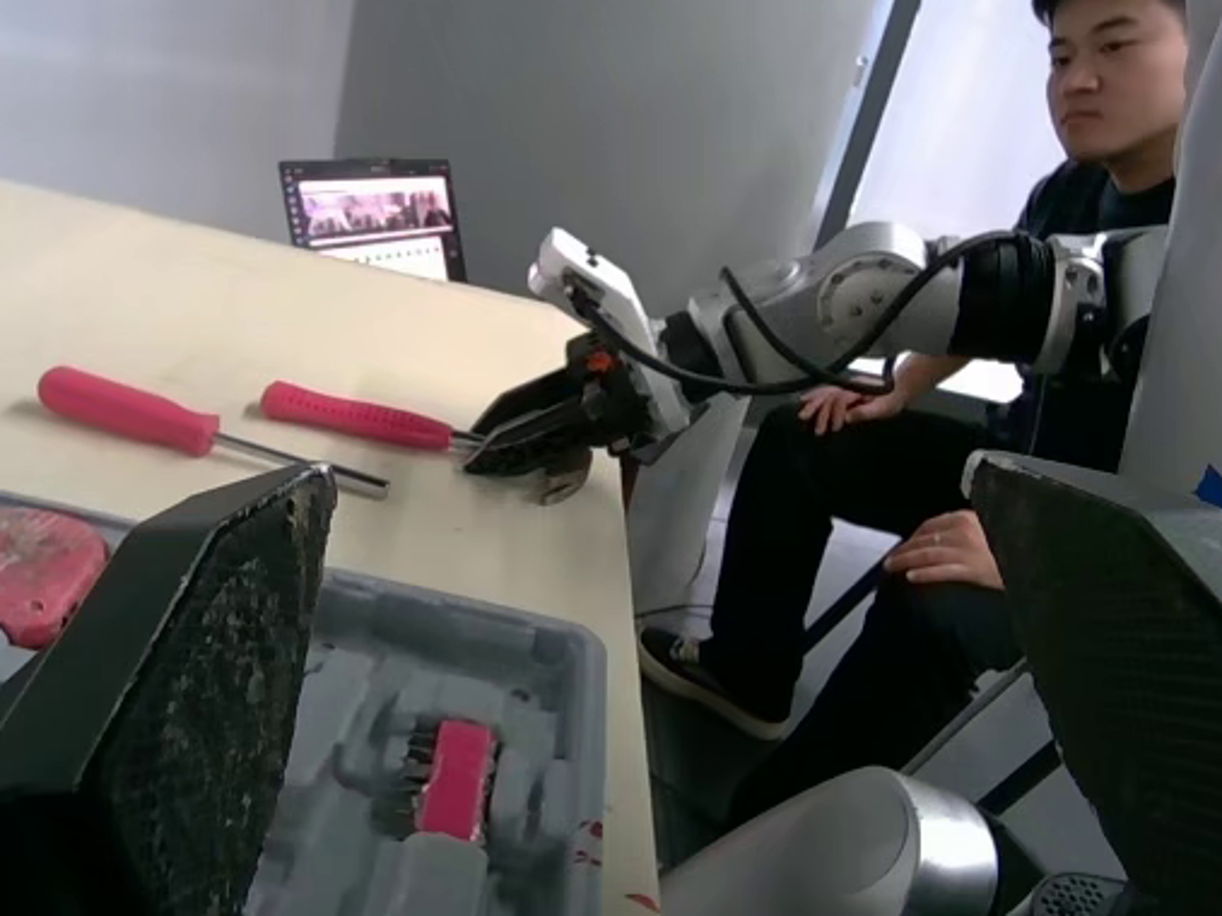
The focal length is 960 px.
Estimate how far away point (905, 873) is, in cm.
36.4
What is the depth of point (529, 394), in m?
0.493
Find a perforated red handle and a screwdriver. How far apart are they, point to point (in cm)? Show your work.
Perforated red handle: pixel (288, 403), depth ≈ 50.4 cm
Screwdriver: pixel (100, 403), depth ≈ 44.0 cm
Offset in the image plane ≈ 6.9 cm
Depth offset = 50.4 − 44.0 = 6.4 cm
Total distance = √(offset in the image plane² + depth offset²) = √(6.9² + 6.4²) = 9.4 cm
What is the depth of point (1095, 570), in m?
0.080
